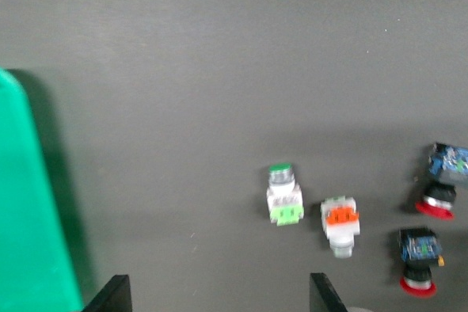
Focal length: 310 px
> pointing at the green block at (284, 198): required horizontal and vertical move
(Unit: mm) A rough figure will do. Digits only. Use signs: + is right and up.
(57, 26)
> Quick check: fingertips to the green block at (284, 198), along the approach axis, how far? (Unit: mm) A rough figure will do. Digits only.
168
